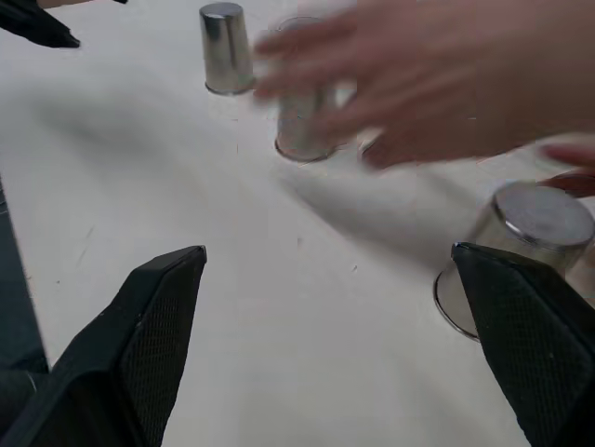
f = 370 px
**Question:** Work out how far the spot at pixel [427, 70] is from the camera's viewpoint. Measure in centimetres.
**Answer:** 14.9

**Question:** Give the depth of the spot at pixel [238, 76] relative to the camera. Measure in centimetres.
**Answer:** 39.1

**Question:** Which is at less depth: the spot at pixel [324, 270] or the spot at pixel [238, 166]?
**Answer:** spot at pixel [324, 270]

